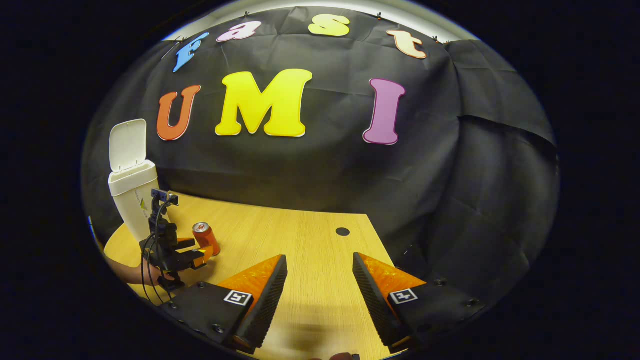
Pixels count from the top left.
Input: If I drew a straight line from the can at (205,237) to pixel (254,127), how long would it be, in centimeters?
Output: About 43.4 centimeters.
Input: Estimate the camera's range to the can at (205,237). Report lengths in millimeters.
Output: Around 332 millimeters.
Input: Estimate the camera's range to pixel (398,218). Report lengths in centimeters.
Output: 70.9 centimeters.
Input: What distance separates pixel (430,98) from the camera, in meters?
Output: Depth: 0.478 meters.
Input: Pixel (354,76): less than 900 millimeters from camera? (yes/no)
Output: yes
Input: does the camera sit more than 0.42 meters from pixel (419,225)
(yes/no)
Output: yes
